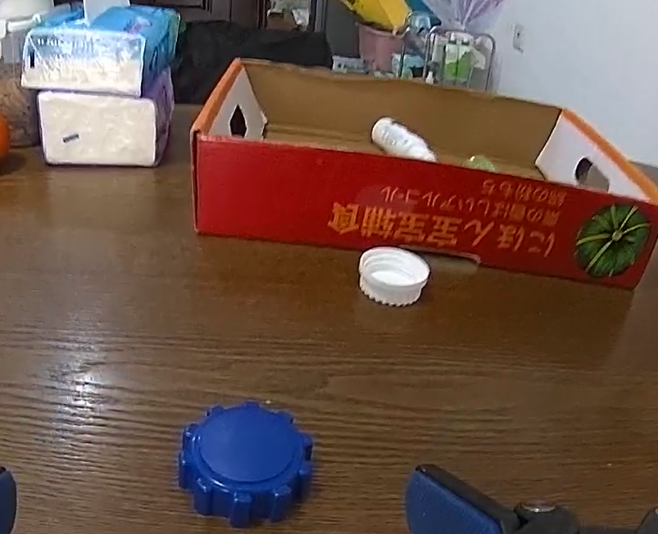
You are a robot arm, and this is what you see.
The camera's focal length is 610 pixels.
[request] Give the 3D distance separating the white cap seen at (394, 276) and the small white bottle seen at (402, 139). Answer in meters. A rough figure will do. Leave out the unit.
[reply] 0.22
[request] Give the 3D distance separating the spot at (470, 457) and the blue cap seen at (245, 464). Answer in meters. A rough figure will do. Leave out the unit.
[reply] 0.11
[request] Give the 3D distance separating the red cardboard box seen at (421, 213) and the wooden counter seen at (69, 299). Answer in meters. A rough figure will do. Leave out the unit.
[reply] 0.22
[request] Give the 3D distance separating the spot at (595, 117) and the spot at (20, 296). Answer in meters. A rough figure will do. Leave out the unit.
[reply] 1.44
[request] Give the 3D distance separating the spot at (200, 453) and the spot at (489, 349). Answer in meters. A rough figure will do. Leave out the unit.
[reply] 0.18
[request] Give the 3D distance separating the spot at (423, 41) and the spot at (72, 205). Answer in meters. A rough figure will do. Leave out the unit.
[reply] 1.88
